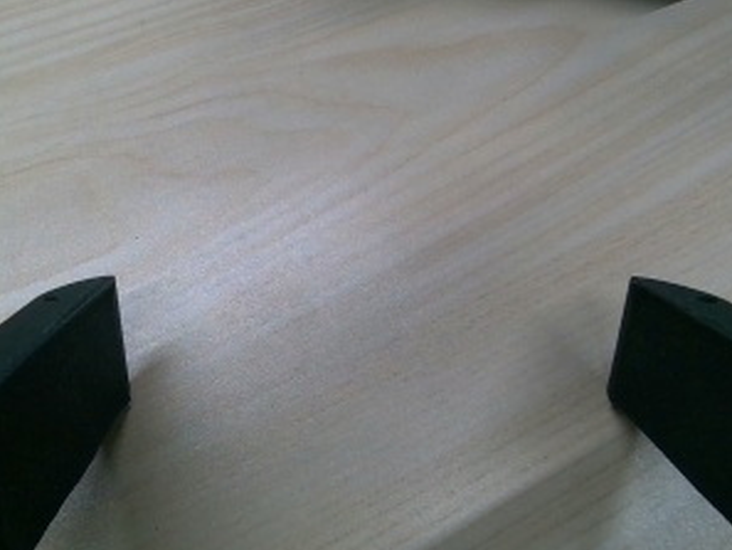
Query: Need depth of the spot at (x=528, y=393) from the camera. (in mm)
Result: 112 millimetres.
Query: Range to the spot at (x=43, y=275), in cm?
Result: 11.6 centimetres.
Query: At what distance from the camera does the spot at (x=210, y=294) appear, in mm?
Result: 117 millimetres.
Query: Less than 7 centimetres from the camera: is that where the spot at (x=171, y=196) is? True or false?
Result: False.
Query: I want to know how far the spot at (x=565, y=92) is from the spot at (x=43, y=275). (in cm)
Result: 14.3 centimetres.
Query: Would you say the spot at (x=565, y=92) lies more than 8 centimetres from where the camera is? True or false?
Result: True.
